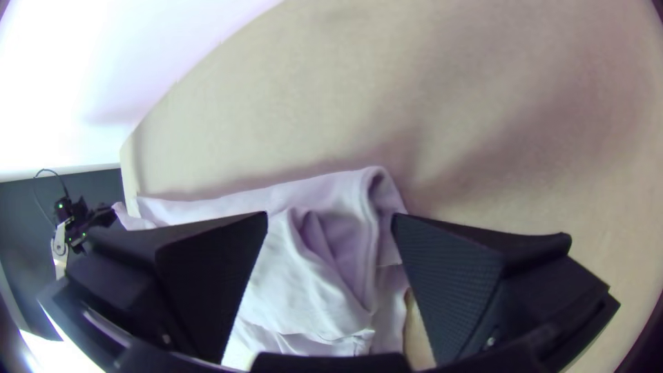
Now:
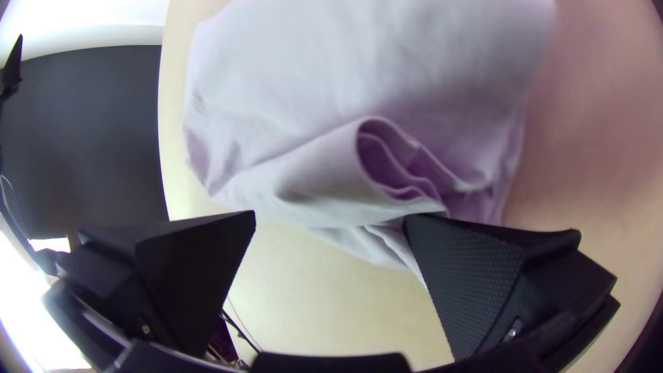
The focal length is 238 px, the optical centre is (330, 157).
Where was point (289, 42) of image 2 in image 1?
hidden
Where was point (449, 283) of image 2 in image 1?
on the gripper
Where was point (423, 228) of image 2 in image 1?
on the gripper
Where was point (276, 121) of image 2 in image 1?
hidden
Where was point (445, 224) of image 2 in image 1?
on the gripper
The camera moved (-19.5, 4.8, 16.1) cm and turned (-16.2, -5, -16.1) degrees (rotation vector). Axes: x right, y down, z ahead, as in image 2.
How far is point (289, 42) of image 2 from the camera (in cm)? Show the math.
Match in image 1: hidden, so can't triangulate
Depth by eye ≈ 14.7 cm
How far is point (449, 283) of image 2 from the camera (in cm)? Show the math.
Match in image 1: it moves with the camera, so can't triangulate
Depth by eye ≈ 6.7 cm
